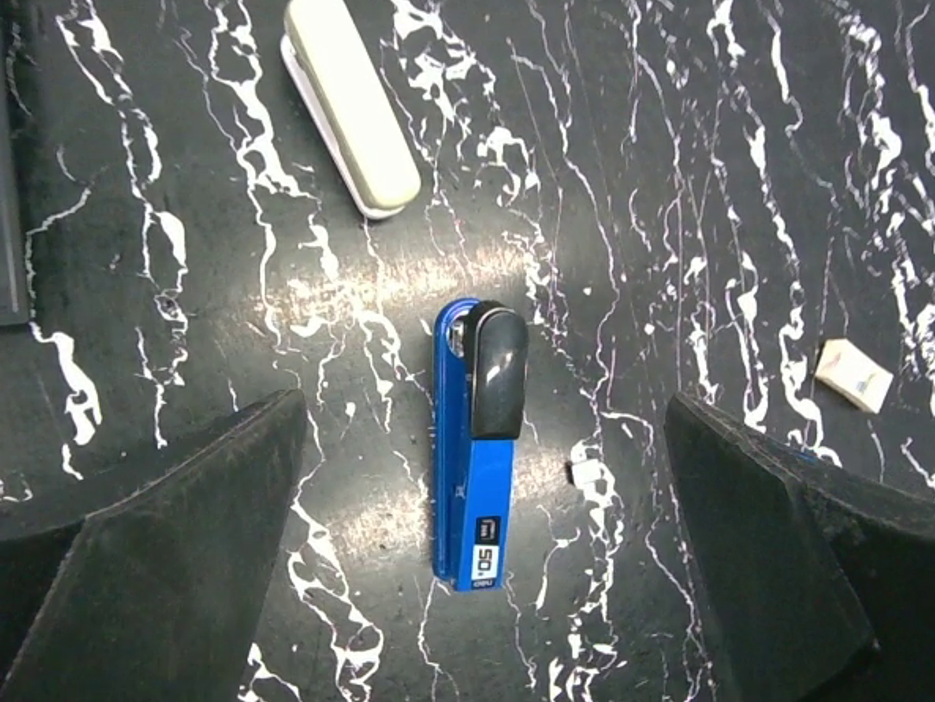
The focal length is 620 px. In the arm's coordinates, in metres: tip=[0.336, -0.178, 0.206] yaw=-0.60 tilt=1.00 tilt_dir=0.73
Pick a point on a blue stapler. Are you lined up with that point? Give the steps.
Blue stapler: at (481, 338)
Going straight down, the gripper lands at: (360, 392)
Gap right in the picture ≈ 0.047 m
Gap up in the picture ≈ 0.026 m
Picture right, in the arm's axes = (cos(yaw), sin(yaw)) = (cos(-0.60), sin(-0.60)) = (0.825, -0.565)
Picture up, in the arm's axes = (-sin(yaw), cos(yaw)) = (0.565, 0.825)
Move = gap right * picture right + gap up * picture up = 0.047 * (0.825, -0.565) + 0.026 * (0.565, 0.825) = (0.053, -0.005) m
Goal = tip + move = (0.336, -0.178) + (0.053, -0.005) = (0.389, -0.183) m
Length of the move = sqrt(0.053^2 + (-0.005)^2) = 0.053 m
Lined up (within 0.02 m)? 0.053 >= 0.02, so no
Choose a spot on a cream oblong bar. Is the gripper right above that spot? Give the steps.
Cream oblong bar: at (324, 51)
Going straight down, the gripper lands at: (360, 392)
Gap right in the picture ≈ -0.029 m
Gap up in the picture ≈ 0.156 m
Picture right, in the arm's axes = (cos(yaw), sin(yaw)) = (cos(-0.60), sin(-0.60)) = (0.825, -0.565)
Picture up, in the arm's axes = (-sin(yaw), cos(yaw)) = (0.565, 0.825)
Move = gap right * picture right + gap up * picture up = -0.029 * (0.825, -0.565) + 0.156 * (0.565, 0.825) = (0.064, 0.145) m
Goal = tip + move = (0.336, -0.178) + (0.064, 0.145) = (0.400, -0.033) m
Length of the move = sqrt(0.064^2 + 0.145^2) = 0.158 m
Lined up (within 0.02 m)? 0.158 >= 0.02, so no
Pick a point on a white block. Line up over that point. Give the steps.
White block: at (845, 369)
Going straight down, the gripper lands at: (360, 392)
Gap right in the picture ≈ 0.328 m
Gap up in the picture ≈ 0.016 m
Picture right, in the arm's axes = (cos(yaw), sin(yaw)) = (cos(-0.60), sin(-0.60)) = (0.825, -0.565)
Picture up, in the arm's axes = (-sin(yaw), cos(yaw)) = (0.565, 0.825)
Move = gap right * picture right + gap up * picture up = 0.328 * (0.825, -0.565) + 0.016 * (0.565, 0.825) = (0.280, -0.172) m
Goal = tip + move = (0.336, -0.178) + (0.280, -0.172) = (0.616, -0.350) m
Length of the move = sqrt(0.280^2 + (-0.172)^2) = 0.329 m
Lined up before the move (within 0.02 m)? 0.329 >= 0.02, so no
